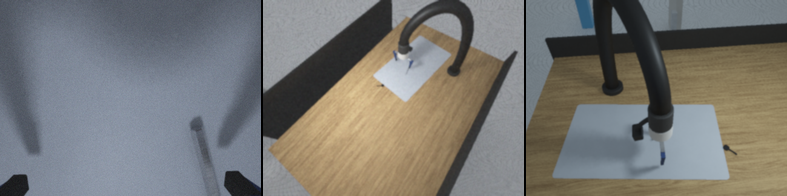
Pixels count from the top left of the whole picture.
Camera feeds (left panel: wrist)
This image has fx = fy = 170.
### In which lateral direction, left or right, does the driver bit sit relative to the gripper?
A: left
B: right
B

### how far forward along the gripper's axis is the driver bit relative to the finger tips
(Unit: m)
0.010 metres

